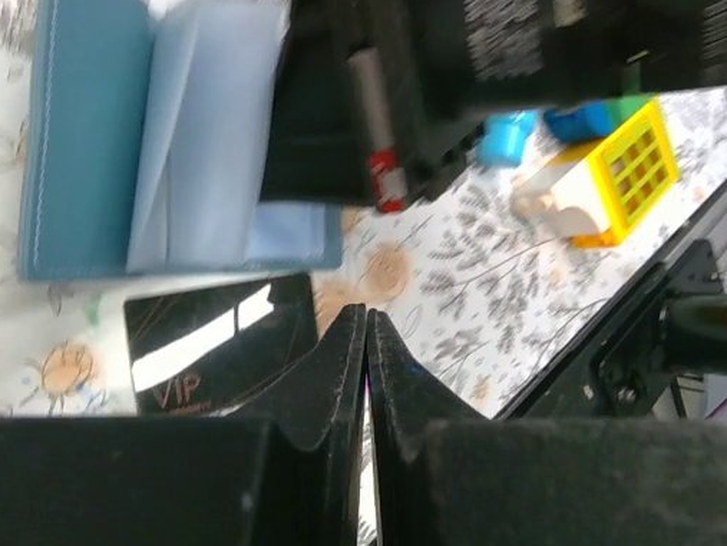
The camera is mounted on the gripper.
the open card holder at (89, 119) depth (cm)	17
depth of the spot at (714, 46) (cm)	13
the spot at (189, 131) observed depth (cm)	21
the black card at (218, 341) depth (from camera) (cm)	24
